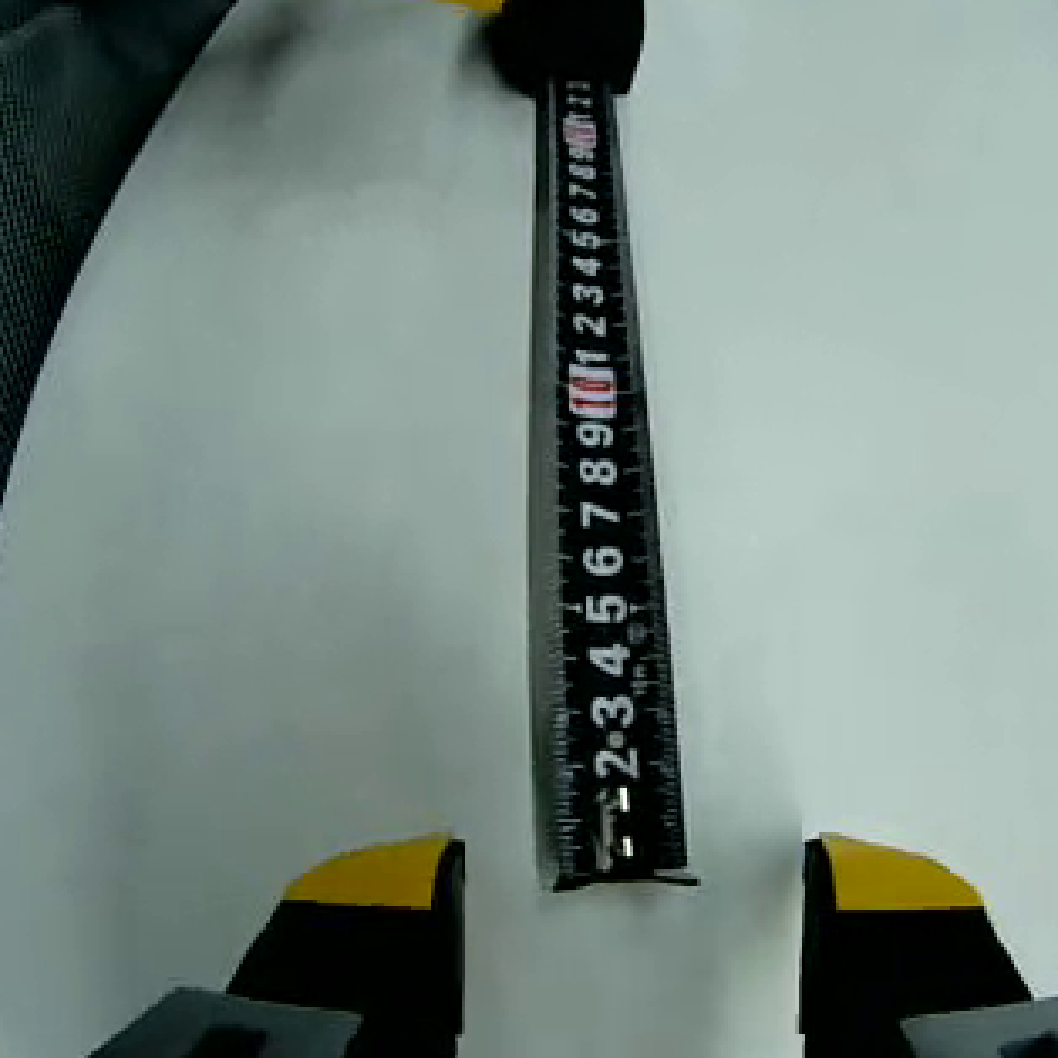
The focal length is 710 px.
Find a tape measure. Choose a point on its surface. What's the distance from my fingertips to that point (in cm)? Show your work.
Where the fingertips would meet: pixel (655, 814), depth ≈ 12.5 cm
Tape measure: pixel (608, 719), depth ≈ 12.9 cm
Ahead = object depth - fingertip depth = 12.9 - 12.5 = 0.4 cm
Right of the fingertips ≈ -0.9 cm
Down from the fingertips ≈ -1.8 cm
Total distance = √(ahead² + right² + down²) = √(0.4² + (-0.9)² + (-1.8)²) = 2.1 cm
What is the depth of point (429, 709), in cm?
13.9
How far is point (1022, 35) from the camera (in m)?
0.273
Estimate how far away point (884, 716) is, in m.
0.144
